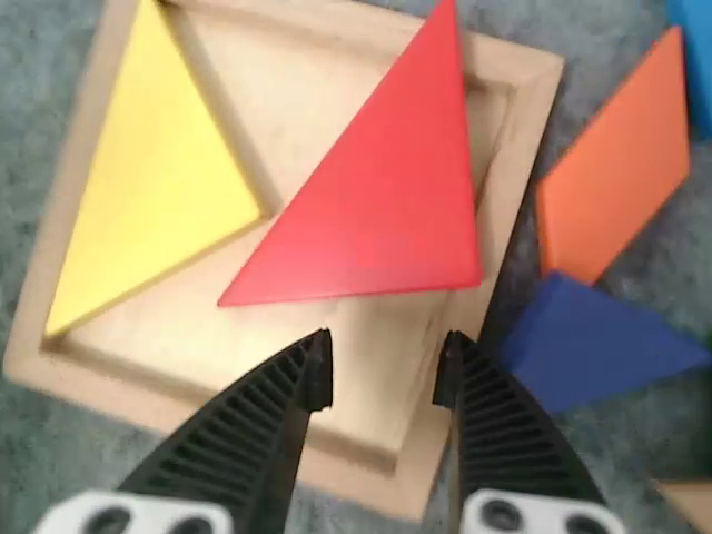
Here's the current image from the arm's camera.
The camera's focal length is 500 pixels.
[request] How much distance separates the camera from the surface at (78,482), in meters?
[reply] Somewhere near 0.152 meters.
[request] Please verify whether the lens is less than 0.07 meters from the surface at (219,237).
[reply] No
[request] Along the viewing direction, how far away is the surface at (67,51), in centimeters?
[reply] The depth is 14.7 centimeters.
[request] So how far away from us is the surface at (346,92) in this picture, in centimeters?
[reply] Somewhere near 13.1 centimeters.
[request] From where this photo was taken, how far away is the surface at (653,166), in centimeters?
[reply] Estimated at 11.8 centimeters.
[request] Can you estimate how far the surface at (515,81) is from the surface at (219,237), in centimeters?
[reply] Straight line: 8.3 centimeters.
